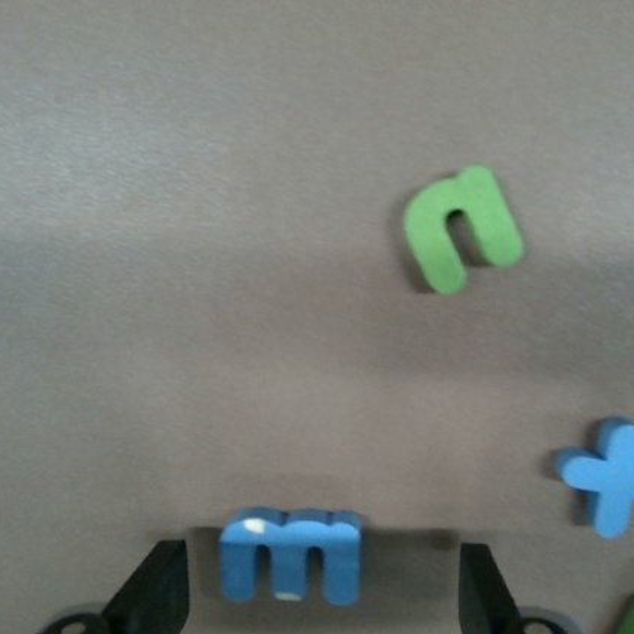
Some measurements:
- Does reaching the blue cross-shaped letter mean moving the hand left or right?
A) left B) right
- B
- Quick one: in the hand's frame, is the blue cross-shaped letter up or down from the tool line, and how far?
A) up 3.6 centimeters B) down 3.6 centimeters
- A
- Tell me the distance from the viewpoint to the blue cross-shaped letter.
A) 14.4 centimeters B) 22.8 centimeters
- A
